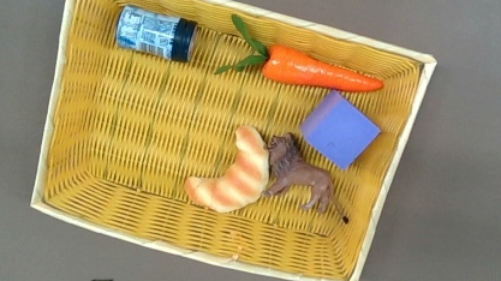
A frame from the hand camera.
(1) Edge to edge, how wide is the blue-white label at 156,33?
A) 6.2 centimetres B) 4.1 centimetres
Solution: B)
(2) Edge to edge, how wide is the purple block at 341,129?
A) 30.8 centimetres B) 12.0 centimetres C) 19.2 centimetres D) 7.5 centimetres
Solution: D)
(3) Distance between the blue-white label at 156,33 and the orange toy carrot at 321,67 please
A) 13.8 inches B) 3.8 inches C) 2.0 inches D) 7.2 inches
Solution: D)
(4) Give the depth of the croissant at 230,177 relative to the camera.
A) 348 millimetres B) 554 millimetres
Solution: B)
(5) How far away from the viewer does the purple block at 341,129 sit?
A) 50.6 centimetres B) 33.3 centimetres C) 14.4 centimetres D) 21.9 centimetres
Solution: A)
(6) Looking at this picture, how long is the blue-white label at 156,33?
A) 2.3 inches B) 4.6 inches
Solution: A)
